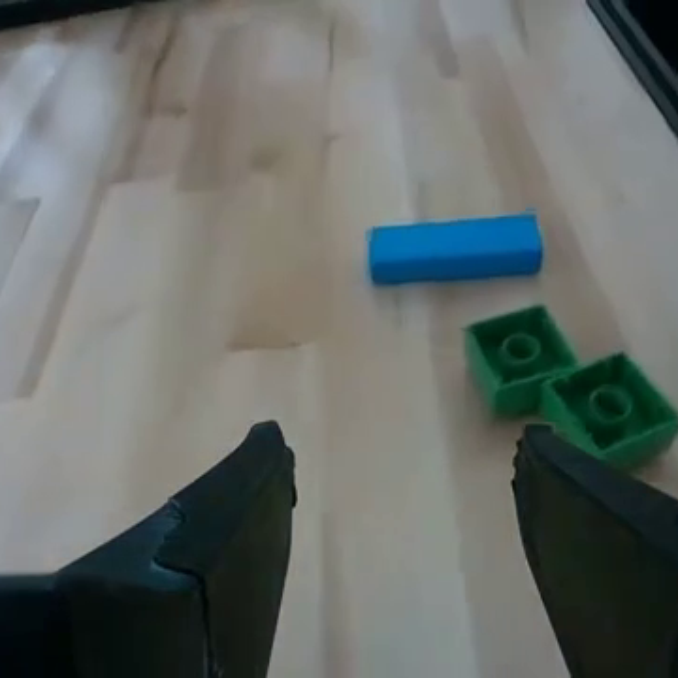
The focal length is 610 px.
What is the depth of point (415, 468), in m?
0.221
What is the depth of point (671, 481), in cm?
20.3
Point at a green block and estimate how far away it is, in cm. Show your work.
Pixel: (518, 349)
Edges: (476, 382), (564, 338)
Size in the image = √((564 - 476)² + (382 - 338)²) = 98 px
True size ≈ 3.5 cm
Distance from the camera = focal length · true size / size in the image = 610 · 3.5 / 98 = 21.8 cm
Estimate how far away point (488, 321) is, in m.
0.227
